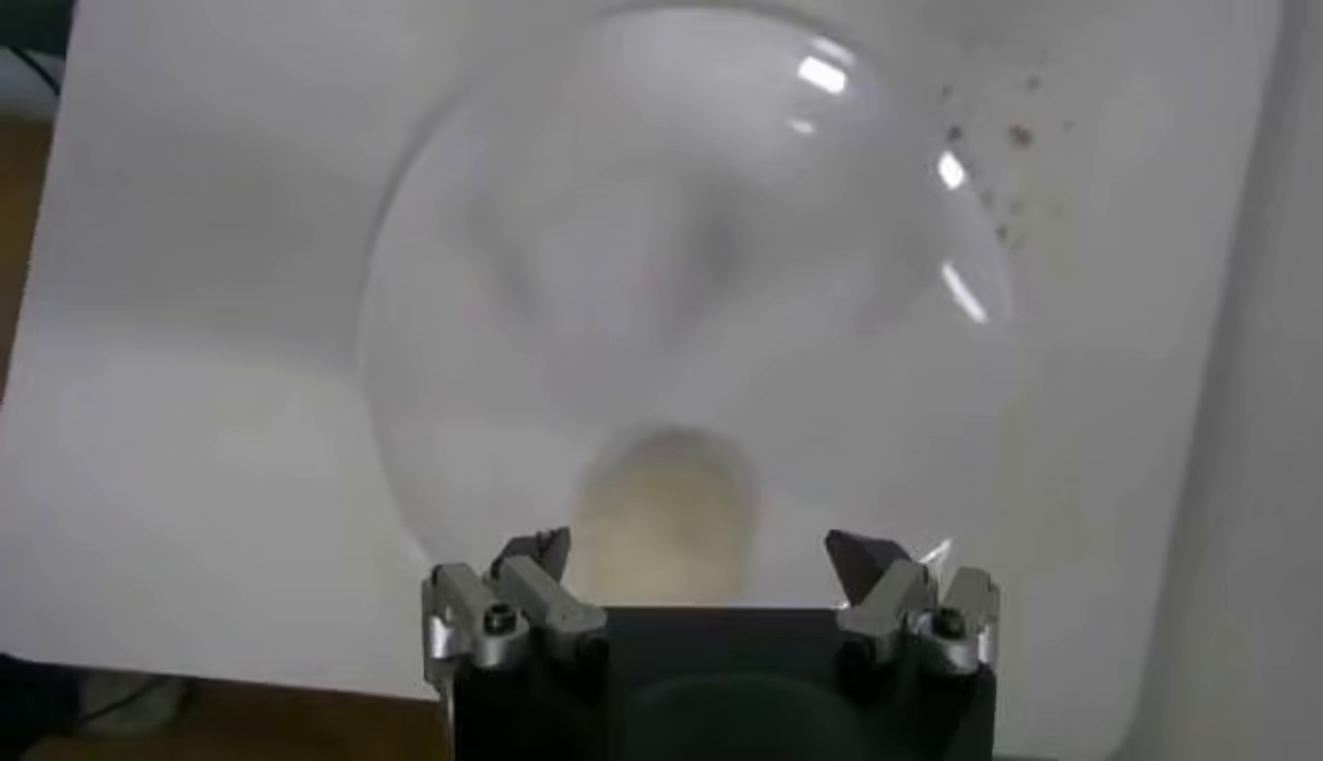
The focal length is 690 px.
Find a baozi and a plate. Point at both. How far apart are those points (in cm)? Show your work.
Baozi: pixel (666, 497), depth ≈ 33.4 cm
Plate: pixel (683, 269), depth ≈ 33.4 cm
Offset across the image ≈ 11.1 cm
Depth offset = 33.4 − 33.4 = 0.0 cm
Total distance = √(offset across the image² + depth offset²) = √(11.1² + 0.0²) = 11.1 cm
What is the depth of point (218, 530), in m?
0.306
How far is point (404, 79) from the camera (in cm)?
31.0
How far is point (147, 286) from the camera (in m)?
0.295
